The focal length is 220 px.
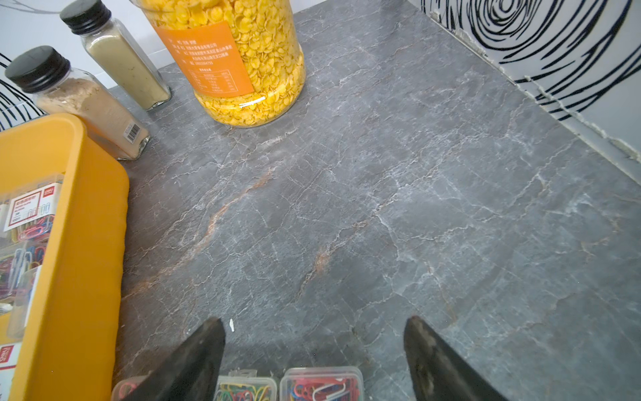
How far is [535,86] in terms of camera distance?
276mm

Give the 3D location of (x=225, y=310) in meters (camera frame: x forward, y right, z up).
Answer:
(0.183, -0.072, -0.084)

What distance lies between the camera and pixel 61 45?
332 mm

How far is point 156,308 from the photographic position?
0.193 meters

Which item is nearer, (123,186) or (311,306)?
(311,306)

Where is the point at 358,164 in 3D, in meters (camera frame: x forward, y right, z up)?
(0.224, 0.045, 0.033)

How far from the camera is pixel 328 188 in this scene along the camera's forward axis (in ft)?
0.714

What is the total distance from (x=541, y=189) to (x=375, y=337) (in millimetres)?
178

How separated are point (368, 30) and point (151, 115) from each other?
322 mm

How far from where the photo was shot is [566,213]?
176mm

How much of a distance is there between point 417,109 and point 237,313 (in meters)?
0.256

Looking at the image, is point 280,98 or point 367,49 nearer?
point 280,98

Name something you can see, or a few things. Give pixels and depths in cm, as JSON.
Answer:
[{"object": "yellow storage box", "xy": [86, 242], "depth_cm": 17.0}]

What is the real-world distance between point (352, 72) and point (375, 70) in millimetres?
28

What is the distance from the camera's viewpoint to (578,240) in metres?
0.167

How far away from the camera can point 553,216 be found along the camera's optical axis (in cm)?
17.7

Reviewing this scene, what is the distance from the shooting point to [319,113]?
26.2cm

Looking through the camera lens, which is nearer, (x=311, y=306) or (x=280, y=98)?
(x=311, y=306)
